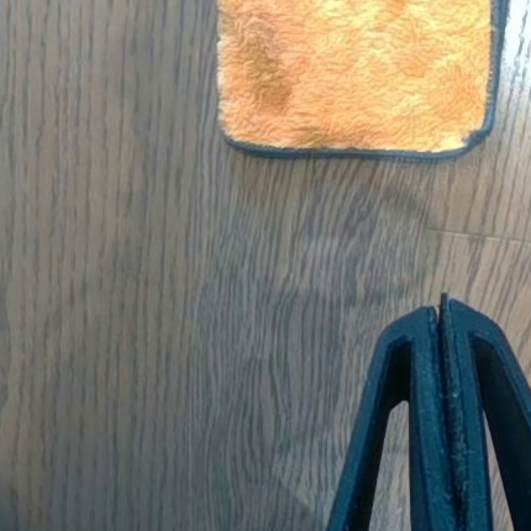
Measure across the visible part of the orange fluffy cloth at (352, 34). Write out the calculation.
Actual span ≈ 13.1 cm
Opposite edges: (219, 34), (493, 34)
Apparent span = 493 − 219 = 274 px
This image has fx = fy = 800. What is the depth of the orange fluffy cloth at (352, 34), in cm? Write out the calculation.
Distance from the camera = focal length × actual span / apparent span = 800 × 13.1 / 274 = 38.2 cm
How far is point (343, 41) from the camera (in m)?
0.379
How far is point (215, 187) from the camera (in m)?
0.417
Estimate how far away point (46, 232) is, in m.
0.433
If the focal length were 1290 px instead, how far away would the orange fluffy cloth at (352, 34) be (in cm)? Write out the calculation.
Distance from the camera = focal length × actual span / apparent span = 1290 × 13.1 / 274 = 61.7 cm
